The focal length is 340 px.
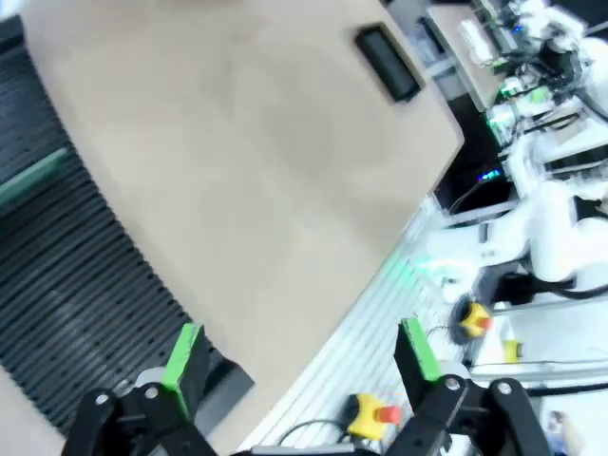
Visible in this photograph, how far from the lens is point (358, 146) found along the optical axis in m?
0.568

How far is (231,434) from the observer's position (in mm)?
329

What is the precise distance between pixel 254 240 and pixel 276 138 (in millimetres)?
152

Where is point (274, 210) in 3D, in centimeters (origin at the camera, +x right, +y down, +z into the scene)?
(-3.7, -2.9, 43.4)

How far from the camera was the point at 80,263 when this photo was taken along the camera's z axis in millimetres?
261

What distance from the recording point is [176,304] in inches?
12.18

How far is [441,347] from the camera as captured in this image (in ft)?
2.810

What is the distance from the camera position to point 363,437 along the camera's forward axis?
59.2 cm

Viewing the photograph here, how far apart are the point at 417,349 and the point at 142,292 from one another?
261 mm

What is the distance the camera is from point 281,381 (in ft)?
1.268

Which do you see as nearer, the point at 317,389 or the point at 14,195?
the point at 14,195

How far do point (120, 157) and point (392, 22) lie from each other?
2.611 ft

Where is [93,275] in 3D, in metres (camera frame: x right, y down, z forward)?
(-0.188, 0.038, 0.267)

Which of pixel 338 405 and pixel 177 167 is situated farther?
pixel 338 405

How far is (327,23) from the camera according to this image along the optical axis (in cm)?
59.7

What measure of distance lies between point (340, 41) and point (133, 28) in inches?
16.01

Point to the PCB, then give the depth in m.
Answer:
(33, 180), 0.230 m

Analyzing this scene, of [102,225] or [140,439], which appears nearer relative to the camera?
[140,439]
